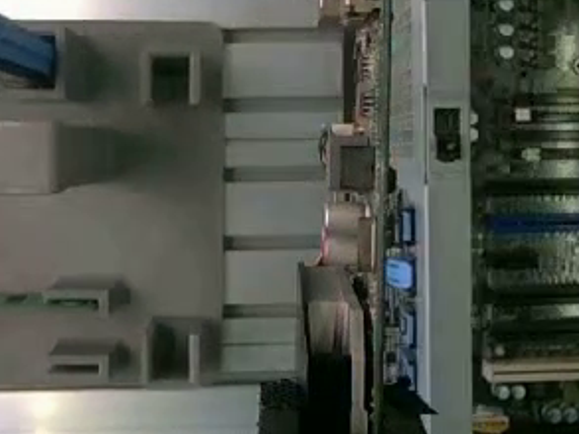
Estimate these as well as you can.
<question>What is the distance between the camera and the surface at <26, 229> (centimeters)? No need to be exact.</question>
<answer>45 cm.</answer>
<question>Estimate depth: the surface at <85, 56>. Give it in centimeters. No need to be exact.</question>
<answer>43 cm.</answer>
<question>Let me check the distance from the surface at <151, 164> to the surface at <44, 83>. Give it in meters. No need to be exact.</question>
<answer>0.08 m.</answer>
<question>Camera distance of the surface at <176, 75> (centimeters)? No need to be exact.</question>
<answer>41 cm.</answer>
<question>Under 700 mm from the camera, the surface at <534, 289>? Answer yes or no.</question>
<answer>Yes.</answer>
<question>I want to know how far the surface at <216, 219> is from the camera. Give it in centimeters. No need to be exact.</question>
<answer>45 cm.</answer>
